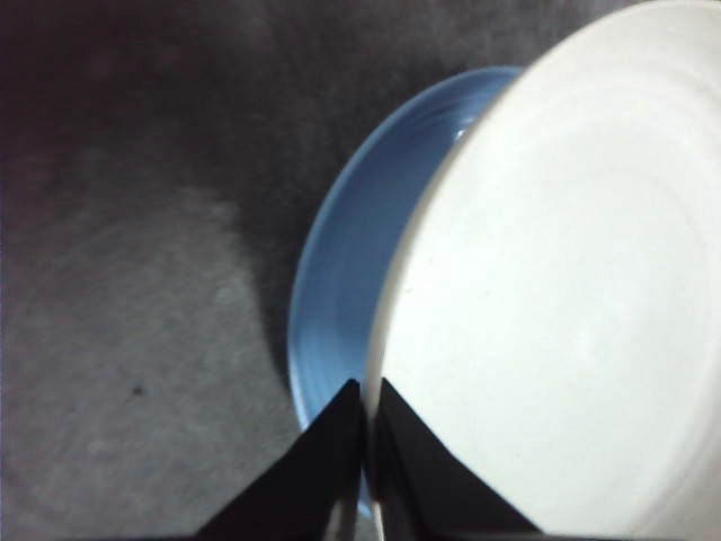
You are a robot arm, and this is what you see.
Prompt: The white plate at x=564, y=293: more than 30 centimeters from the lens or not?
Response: No.

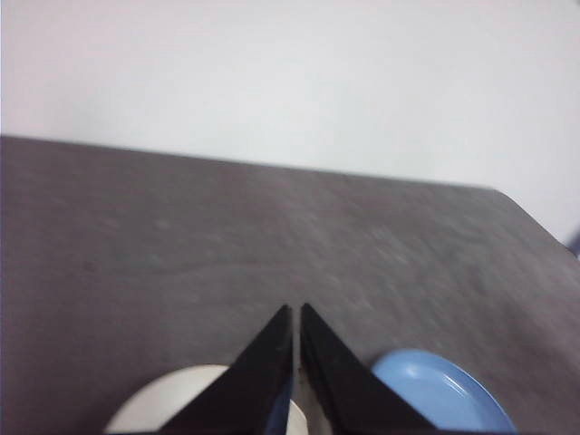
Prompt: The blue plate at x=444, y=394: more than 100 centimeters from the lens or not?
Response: No.

